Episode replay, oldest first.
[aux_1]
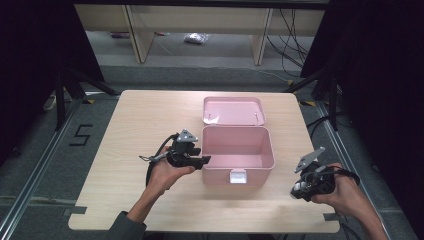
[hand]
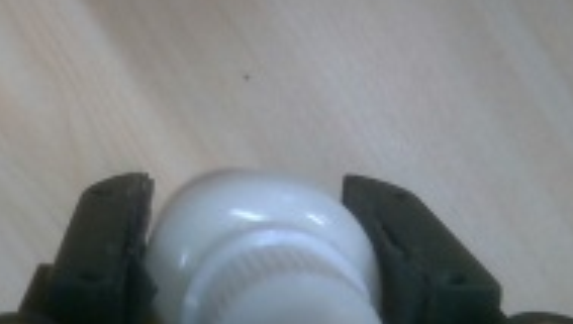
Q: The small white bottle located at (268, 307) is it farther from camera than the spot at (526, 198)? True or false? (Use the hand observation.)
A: false
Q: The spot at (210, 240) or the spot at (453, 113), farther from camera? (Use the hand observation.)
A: spot at (453, 113)
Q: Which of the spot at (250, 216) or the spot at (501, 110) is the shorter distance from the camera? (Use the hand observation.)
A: spot at (250, 216)
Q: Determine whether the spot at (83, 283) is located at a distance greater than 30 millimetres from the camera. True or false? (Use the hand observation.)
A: true
